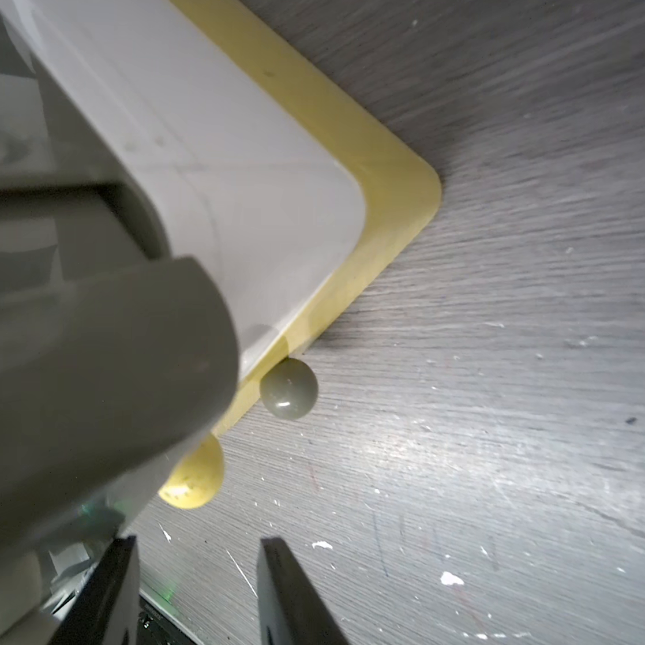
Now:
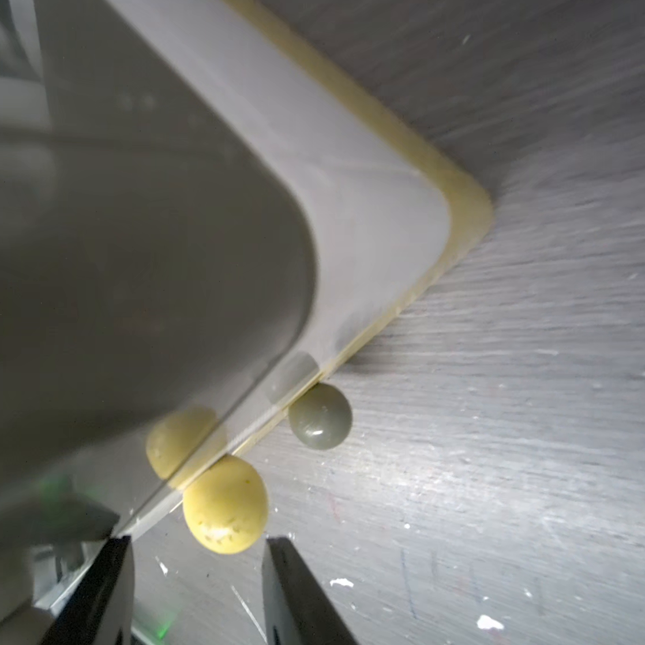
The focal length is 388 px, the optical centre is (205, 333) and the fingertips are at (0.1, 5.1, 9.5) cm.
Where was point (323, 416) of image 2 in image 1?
[288, 389]
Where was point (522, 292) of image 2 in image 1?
[472, 267]
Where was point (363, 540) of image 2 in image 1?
[339, 505]
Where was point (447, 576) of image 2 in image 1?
[413, 536]
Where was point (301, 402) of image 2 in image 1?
[269, 376]
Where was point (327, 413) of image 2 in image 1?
[291, 386]
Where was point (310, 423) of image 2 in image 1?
[277, 395]
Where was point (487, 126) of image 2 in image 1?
[436, 107]
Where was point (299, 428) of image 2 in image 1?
[269, 400]
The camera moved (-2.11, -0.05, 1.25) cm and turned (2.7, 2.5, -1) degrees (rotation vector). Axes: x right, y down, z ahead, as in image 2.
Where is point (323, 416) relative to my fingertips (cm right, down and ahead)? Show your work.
Match in image 1: (288, 389)
Lens distortion: small
Corrected for the turn = (288, 389) rotated by (-2.7, -2.5, 1) degrees = (270, 409)
Parallax in x = 270 - 323 = -53 px
Pixels from centre = 270 - 205 = 65 px
Depth = (focal length · move right - pixels from centre · move ahead) / parallax = (388 · (-2.11) - 65 · 1.25) / (-53) = (-818.68 - 81.25) / (-53) = -899.93 / (-53) = 17.0 cm
Right of the camera ≈ 5.2 cm
Down from the camera ≈ 3.4 cm
Offset = (right, down, depth) - fingertips = (5.2, 3.4, 17.0) - (0.1, 5.1, 9.5) = (5.1, -1.7, 7.5) cm
If I closed now, would that point be between the fingertips? no
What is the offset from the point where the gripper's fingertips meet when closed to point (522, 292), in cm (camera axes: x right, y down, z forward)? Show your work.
Match in image 1: (472, 267)
Lens distortion: small
Corrected for the turn = (472, 267) rotated by (-2.7, -2.5, 1) degrees = (447, 292)
Parallax in x = 447 - 522 = -75 px
Pixels from centre = 447 - 205 = 242 px
Depth = (focal length · move right - pixels from centre · move ahead) / parallax = (388 · (-2.11) - 242 · 1.25) / (-75) = (-818.68 - 302.5) / (-75) = -1121.18 / (-75) = 14.9 cm
Right of the camera = (x - centre x) · depth / focal length = (522 - 205) · 14.9 / 388 = 12.2 cm
Down from the camera = (y - centre y) · depth / focal length = (292 - 333) · 14.9 / 388 = -1.6 cm
Offset = (right, down, depth) - fingertips = (12.2, -1.6, 14.9) - (0.1, 5.1, 9.5) = (12.1, -6.7, 5.4) cm
If I closed now, would that point be between the fingertips? no
